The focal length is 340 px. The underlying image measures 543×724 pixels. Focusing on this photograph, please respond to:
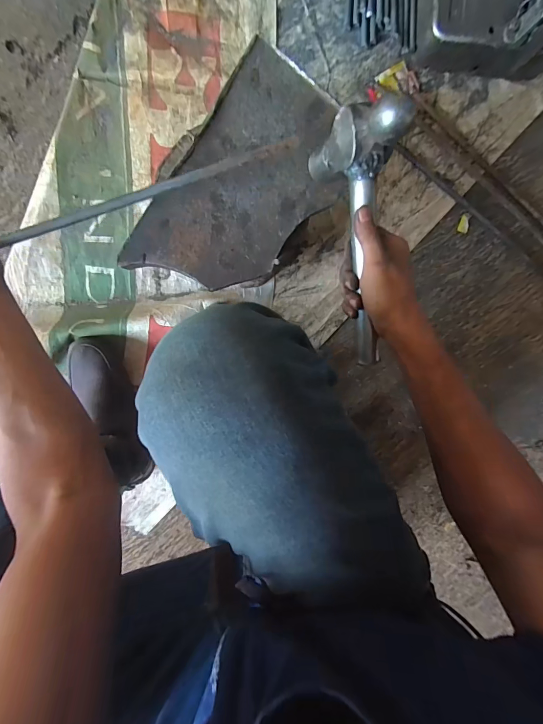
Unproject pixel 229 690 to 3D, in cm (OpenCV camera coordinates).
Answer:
(-2.4, 19.3, 20.2)

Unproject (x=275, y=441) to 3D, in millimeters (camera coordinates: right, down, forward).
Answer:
(2, 40, 174)

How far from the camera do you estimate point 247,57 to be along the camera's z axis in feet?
1.277

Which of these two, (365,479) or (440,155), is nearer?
(365,479)

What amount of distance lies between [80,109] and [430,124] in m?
0.632

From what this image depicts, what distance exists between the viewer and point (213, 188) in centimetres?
40.6

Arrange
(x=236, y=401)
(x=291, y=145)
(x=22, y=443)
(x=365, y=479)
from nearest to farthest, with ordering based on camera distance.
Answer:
(x=236, y=401), (x=365, y=479), (x=22, y=443), (x=291, y=145)

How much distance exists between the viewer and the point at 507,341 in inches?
28.46

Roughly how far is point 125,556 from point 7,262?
574mm

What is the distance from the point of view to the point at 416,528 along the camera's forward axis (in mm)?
744

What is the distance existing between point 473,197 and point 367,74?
1.009 feet

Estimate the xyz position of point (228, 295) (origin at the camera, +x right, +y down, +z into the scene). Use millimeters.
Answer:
(-80, -122, 636)

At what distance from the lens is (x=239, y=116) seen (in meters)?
0.398

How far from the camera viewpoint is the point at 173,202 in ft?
1.327

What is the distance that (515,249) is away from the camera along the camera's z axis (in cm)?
70.7

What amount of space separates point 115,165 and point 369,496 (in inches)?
25.99

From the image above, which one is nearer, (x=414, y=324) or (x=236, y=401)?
(x=236, y=401)

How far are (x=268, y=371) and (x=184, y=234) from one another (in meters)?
0.302

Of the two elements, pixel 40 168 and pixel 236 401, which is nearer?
pixel 236 401

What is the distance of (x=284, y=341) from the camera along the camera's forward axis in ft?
0.659

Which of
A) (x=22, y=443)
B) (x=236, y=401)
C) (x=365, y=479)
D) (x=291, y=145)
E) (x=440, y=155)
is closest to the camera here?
(x=236, y=401)

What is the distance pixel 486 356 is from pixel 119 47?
0.888m

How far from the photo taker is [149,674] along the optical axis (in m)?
0.310
